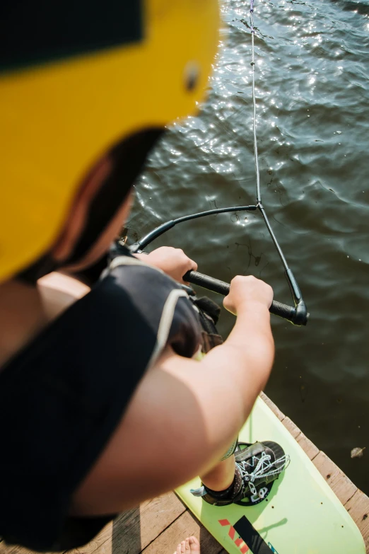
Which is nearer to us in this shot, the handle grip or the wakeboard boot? Pretty sure it's the handle grip.
